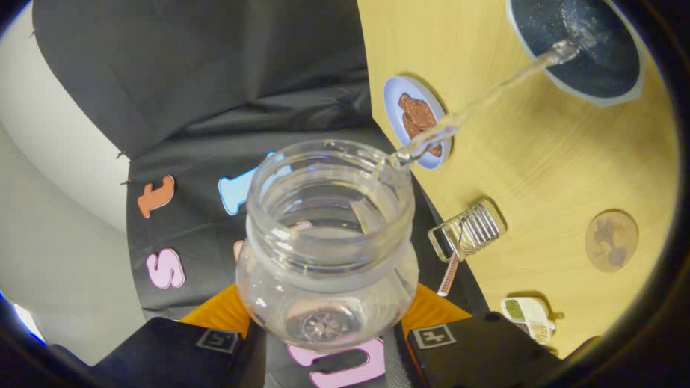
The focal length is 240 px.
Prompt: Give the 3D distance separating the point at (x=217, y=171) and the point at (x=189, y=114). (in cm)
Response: 46.8 cm

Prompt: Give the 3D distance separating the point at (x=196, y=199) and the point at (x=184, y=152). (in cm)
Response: 38.6 cm

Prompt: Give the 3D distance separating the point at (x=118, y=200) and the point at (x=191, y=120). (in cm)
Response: 108.0 cm

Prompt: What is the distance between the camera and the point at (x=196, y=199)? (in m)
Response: 0.927 m

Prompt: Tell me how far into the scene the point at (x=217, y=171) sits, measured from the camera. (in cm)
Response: 95.5 cm

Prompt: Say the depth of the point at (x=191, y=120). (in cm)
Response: 109.5 cm

